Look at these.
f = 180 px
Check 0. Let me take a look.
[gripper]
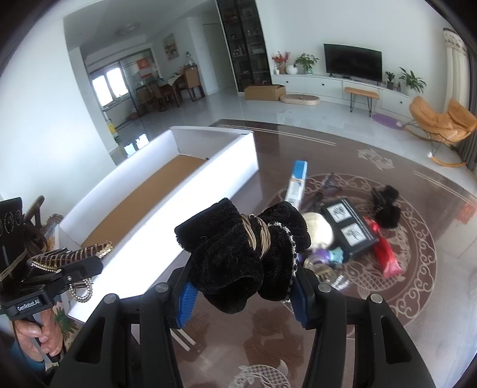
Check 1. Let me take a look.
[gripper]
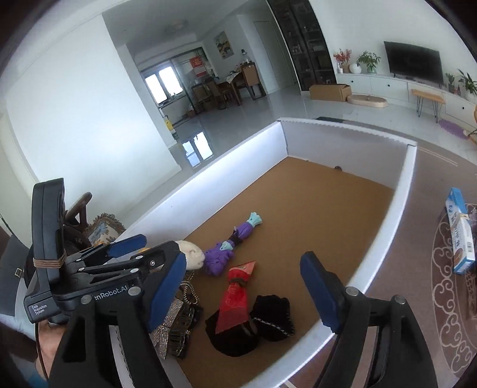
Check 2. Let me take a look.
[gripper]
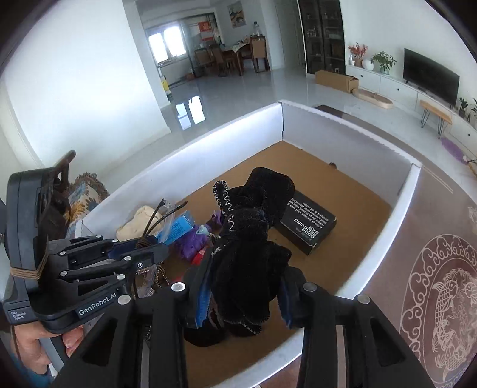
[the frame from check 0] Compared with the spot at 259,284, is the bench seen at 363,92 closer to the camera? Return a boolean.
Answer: False
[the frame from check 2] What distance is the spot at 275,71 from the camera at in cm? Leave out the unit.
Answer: 313.8
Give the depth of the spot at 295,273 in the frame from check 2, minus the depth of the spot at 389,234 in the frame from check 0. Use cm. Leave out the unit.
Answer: -15.8
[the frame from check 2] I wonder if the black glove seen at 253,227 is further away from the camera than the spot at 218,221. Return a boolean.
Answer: False
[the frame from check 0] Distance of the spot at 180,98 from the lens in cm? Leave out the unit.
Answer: 384.0
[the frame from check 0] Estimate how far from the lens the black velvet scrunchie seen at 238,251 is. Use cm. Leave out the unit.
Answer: 8.8
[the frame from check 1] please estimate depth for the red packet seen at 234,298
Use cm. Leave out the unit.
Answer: 18.9
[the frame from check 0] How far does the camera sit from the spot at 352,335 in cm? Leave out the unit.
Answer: 16.2
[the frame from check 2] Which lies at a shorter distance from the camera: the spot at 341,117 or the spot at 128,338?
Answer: spot at 128,338
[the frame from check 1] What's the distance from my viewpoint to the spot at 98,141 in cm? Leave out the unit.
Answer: 130.6
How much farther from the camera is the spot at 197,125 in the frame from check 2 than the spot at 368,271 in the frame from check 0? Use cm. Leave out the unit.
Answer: 163.5
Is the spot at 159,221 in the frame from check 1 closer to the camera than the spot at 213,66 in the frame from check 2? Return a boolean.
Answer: True
